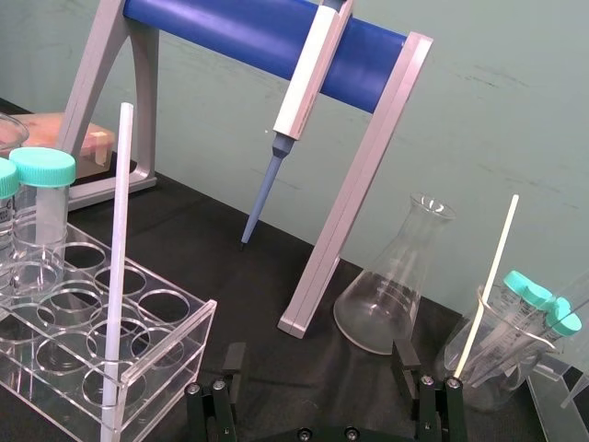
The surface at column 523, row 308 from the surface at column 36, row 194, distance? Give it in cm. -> 36.9 cm.
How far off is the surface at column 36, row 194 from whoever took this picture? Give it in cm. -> 21.7 cm.
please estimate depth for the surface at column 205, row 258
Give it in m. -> 0.400 m.
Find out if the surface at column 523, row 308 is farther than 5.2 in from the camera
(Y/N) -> Y.
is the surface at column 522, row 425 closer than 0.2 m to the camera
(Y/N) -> N.
